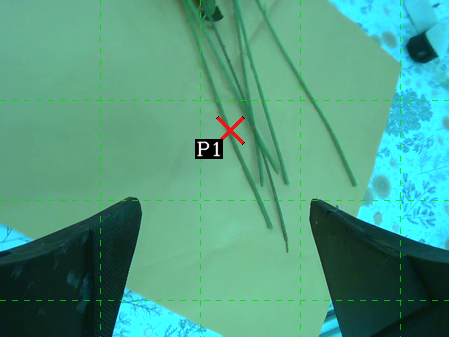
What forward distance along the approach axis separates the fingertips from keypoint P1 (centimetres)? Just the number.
19.6
